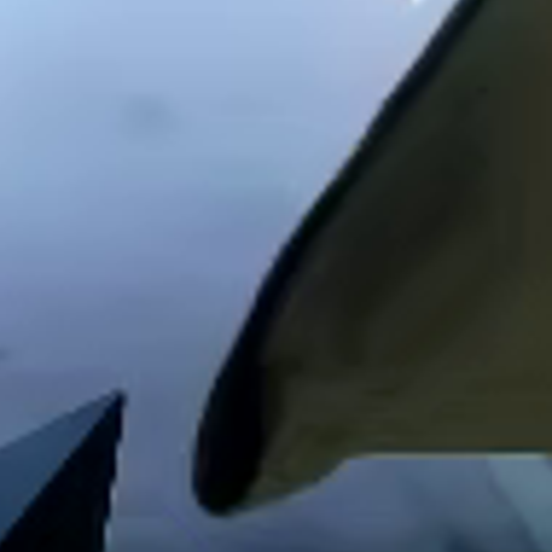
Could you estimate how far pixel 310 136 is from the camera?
0.179m

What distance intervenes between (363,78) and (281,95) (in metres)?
0.013

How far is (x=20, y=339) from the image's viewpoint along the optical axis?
17.5cm

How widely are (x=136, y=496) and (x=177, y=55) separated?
83mm

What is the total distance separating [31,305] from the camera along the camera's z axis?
172mm

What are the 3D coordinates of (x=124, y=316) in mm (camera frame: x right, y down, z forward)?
(-20, 5, 183)

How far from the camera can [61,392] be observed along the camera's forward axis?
0.187 metres

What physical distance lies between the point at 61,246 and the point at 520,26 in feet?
0.217

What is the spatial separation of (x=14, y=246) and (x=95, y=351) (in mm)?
26

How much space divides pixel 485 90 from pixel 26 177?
0.213ft

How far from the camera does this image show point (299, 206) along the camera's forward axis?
189 mm

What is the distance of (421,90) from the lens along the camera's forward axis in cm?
18.4

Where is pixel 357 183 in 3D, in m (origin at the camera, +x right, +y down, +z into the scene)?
(0.011, -0.013, 0.190)

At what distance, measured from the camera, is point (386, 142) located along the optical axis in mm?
187

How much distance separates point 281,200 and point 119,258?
0.024 meters

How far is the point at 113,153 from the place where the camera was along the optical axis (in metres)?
0.161

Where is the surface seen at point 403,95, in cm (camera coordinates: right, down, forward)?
(1.7, -2.4, 18.3)

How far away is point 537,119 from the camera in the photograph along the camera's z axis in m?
0.197
